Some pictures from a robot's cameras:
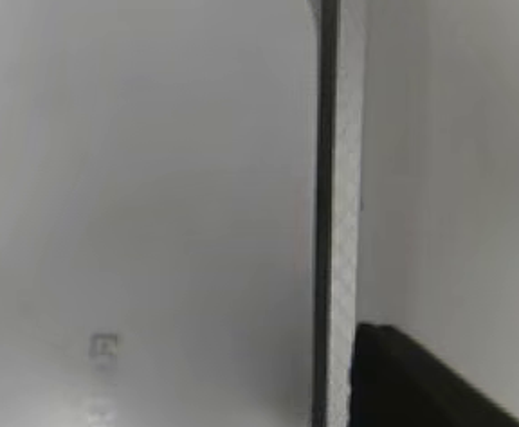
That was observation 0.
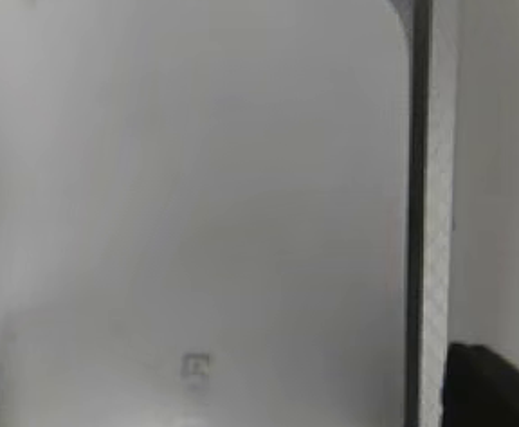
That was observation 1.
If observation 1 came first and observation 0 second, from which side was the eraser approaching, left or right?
right

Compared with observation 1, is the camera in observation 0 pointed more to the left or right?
right

